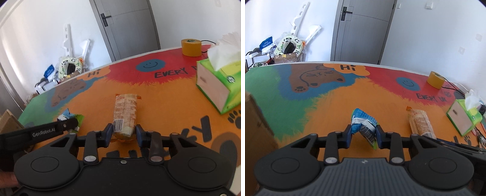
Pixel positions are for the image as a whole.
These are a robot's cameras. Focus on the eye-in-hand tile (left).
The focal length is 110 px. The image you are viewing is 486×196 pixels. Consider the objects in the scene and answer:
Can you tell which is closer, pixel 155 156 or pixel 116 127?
pixel 155 156

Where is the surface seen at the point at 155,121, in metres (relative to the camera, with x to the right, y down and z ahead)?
(0.051, 0.036, 0.177)

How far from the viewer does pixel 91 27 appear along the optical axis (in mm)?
1415

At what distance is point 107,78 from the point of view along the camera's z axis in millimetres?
351

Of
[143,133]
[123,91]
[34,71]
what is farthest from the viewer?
[34,71]

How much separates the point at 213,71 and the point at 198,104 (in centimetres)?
6.7

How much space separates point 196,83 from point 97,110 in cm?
22.2

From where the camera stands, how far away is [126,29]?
1.495 meters

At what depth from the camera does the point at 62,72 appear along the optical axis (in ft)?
4.788

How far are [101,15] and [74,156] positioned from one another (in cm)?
182.7

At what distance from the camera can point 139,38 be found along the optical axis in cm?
160.2

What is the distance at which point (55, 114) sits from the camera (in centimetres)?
28.4

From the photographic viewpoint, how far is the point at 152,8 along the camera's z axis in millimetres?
1222

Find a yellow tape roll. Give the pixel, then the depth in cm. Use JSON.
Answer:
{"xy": [191, 47], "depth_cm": 29.8}

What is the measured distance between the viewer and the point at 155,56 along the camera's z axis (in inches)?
14.93

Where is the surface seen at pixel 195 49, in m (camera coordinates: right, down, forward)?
(0.241, -0.168, 0.295)

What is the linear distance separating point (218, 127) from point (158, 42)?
1869 millimetres

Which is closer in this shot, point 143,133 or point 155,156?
point 155,156

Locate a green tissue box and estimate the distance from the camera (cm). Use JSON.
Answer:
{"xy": [218, 84], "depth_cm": 12.6}
